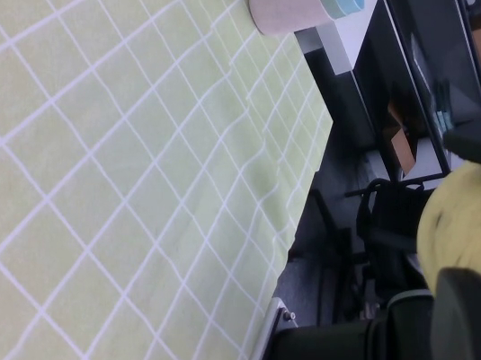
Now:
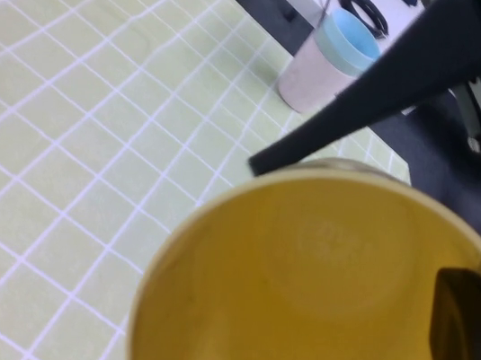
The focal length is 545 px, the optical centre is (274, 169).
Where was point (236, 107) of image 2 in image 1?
[208, 0]
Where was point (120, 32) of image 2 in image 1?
out of view
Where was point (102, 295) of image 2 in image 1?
[36, 154]
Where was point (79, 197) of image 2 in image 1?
[32, 30]
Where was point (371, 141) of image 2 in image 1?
[311, 90]
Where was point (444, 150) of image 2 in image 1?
hidden
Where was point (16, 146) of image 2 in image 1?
out of view
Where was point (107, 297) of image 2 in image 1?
[40, 158]
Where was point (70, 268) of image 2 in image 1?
[6, 110]
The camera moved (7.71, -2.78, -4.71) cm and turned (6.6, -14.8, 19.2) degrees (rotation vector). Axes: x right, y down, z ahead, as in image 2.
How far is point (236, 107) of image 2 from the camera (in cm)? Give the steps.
Match in image 1: (208, 0)
Lens distortion: small
With the camera's turn undone = (208, 0) rotated by (-6.6, 14.8, -19.2) degrees = (307, 74)
Parallax in x = 307 - 236 = 71 px
Pixels from centre = 307 - 274 = 33 px
Depth = (focal length * move right - pixels from centre * move ahead) / parallax = (545 * 7.71 - 33 * (-4.71)) / 71 = (4201.95 - (-155.43)) / 71 = 4357.38 / 71 = 61.4 cm
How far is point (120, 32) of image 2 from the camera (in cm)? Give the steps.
Match in image 1: out of view, so can't triangulate
Depth by eye ~ 55.1 cm
